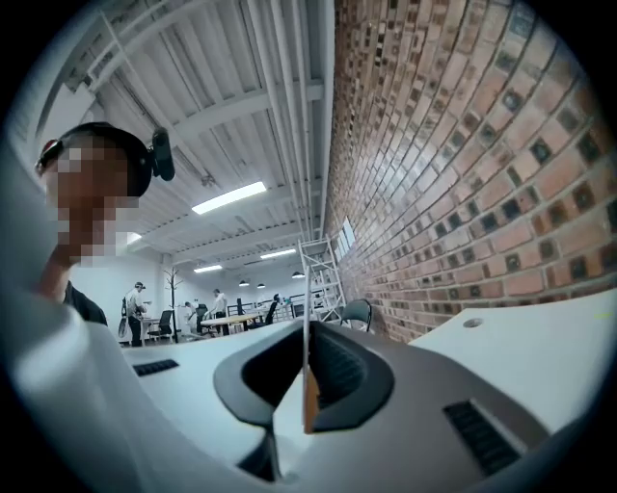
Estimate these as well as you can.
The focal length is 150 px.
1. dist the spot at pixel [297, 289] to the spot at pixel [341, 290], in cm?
My estimate is 228 cm.
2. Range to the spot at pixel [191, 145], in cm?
That's 142 cm.
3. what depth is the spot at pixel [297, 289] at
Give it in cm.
Roughly 455 cm.
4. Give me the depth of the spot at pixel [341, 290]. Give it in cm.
It's roughly 256 cm from the lens.
